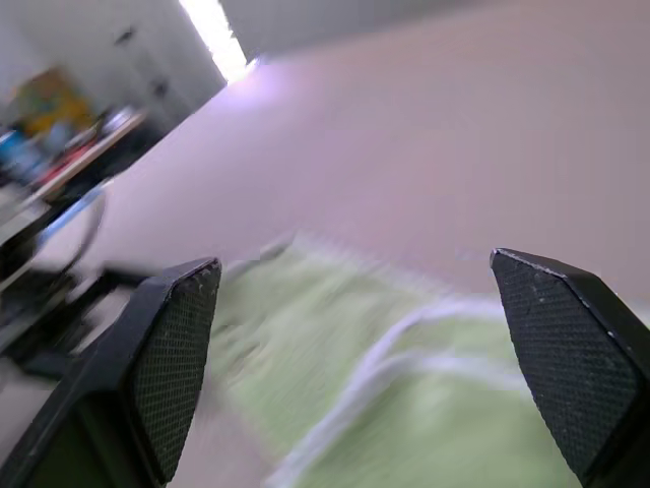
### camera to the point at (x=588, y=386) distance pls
about 6.7 cm

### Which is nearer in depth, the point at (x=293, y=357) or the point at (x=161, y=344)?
the point at (x=161, y=344)

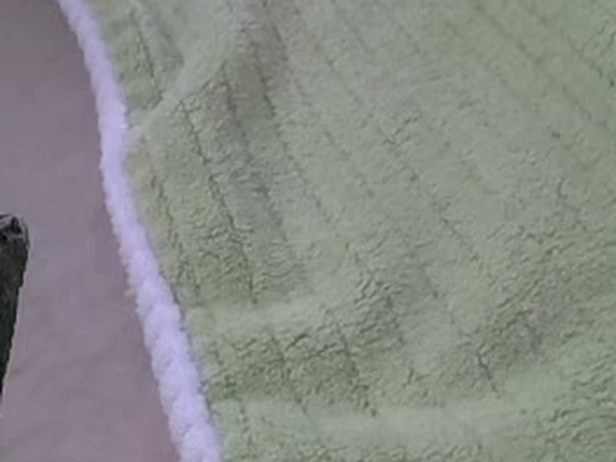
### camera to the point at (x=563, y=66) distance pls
about 23.1 cm

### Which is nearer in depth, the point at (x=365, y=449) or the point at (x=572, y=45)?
the point at (x=365, y=449)

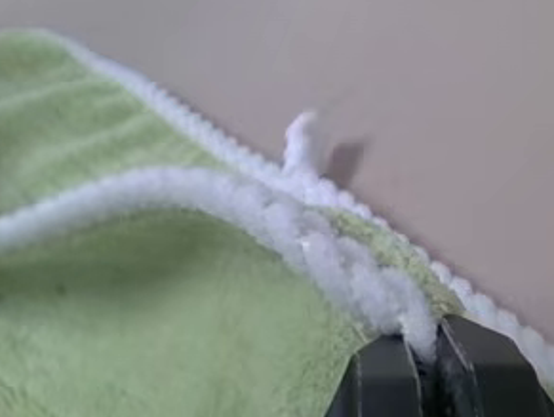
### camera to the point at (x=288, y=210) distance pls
about 10.8 cm

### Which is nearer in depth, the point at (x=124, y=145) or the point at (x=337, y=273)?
the point at (x=337, y=273)

